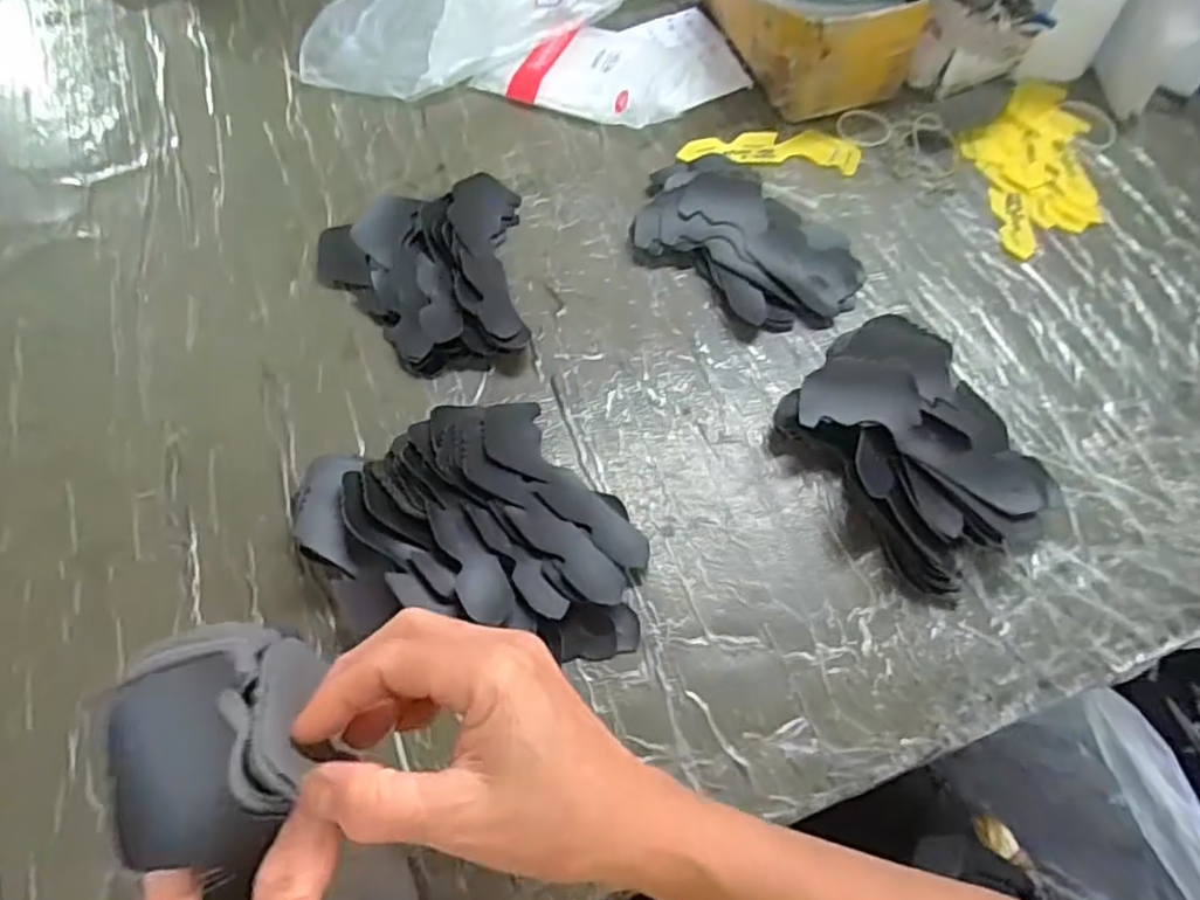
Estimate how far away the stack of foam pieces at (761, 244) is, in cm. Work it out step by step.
Opposite edges: (650, 176), (852, 307)
Real size ≈ 18.0 cm
Apparent size = √((852 - 650)² + (307 - 176)²) = 241 px
Focal length ≈ 750 px
Depth = focal length × real size / apparent size = 750 × 18.0 / 241 = 56.0 cm
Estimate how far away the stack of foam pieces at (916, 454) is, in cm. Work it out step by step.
Opposite edges: (845, 332), (1025, 544)
Real size ≈ 17.2 cm
Apparent size = √((1025 - 845)² + (544 - 332)²) = 278 px
Depth = focal length × real size / apparent size = 750 × 17.2 / 278 = 46.4 cm
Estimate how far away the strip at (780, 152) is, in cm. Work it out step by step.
Opposite edges: (690, 140), (862, 156)
Real size ≈ 14.4 cm
Apparent size = √((862 - 690)² + (156 - 140)²) = 173 px
Depth = focal length × real size / apparent size = 750 × 14.4 / 173 = 62.4 cm
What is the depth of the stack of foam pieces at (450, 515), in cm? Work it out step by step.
Opposite edges: (291, 535), (645, 537)
Real size ≈ 20.9 cm
Apparent size = √((645 - 291)² + (537 - 535)²) = 354 px
Depth = focal length × real size / apparent size = 750 × 20.9 / 354 = 44.3 cm
